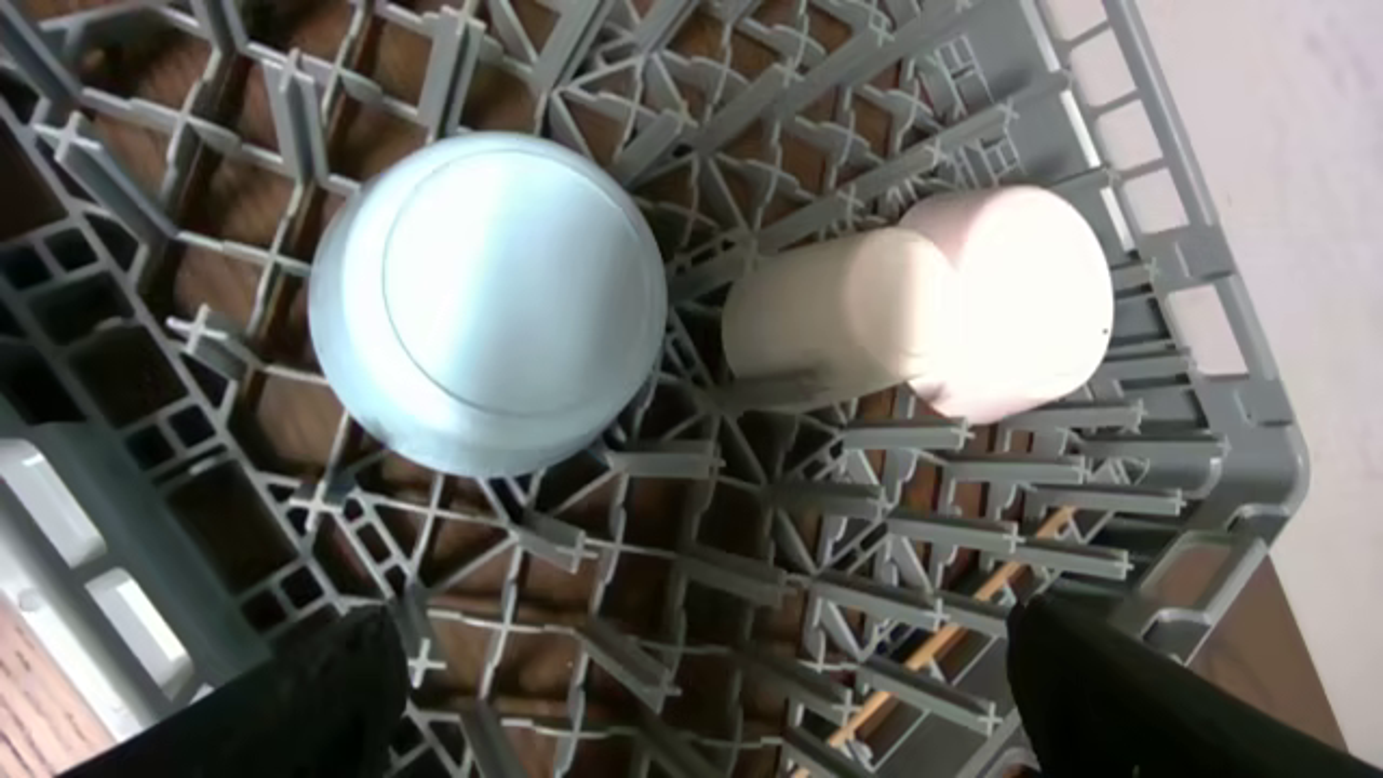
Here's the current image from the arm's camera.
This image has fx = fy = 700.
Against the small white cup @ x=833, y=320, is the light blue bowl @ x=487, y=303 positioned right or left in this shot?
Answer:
Left.
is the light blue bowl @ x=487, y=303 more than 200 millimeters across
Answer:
No.
